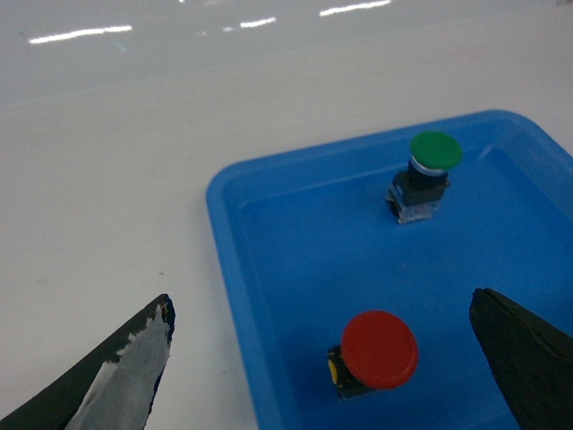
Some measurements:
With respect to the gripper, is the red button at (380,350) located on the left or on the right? Right for the red button at (380,350).
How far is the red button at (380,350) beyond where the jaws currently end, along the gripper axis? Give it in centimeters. 4.7 centimeters or so.
